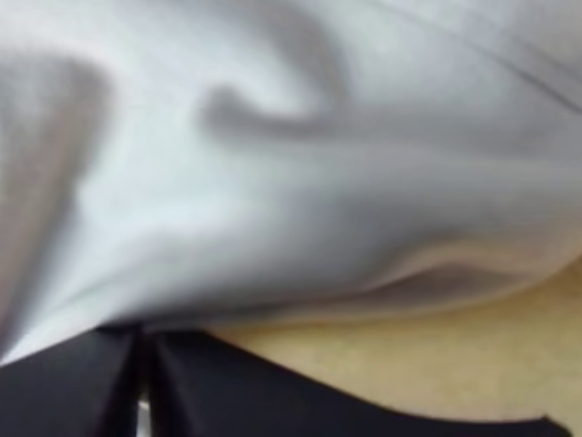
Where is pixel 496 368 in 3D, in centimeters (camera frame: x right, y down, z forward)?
(4.4, 3.1, 11.9)

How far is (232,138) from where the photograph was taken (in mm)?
90

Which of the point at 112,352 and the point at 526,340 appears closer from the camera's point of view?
the point at 112,352

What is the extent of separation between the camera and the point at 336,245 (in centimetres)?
9.7

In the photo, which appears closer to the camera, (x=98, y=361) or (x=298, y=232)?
(x=98, y=361)

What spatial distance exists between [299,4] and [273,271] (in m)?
0.042

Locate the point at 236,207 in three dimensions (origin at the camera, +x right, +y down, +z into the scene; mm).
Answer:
(-9, -2, 95)

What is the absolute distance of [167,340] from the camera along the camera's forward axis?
0.089 metres

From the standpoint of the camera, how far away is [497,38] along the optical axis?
83 millimetres

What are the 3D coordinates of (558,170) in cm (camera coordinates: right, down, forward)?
(4.4, -0.7, 9.3)

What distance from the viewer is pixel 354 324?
4.42 inches

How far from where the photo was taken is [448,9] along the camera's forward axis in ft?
0.267

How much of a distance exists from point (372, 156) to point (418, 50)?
1.7 centimetres

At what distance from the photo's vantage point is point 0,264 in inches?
3.93

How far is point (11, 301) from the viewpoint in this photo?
4.18 inches

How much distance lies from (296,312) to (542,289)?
1.88 inches

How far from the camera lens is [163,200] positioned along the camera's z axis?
97mm

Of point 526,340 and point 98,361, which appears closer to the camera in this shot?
point 98,361

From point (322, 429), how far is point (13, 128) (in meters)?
0.067

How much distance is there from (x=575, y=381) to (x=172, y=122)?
0.329 ft

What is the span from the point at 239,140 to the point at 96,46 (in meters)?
0.026
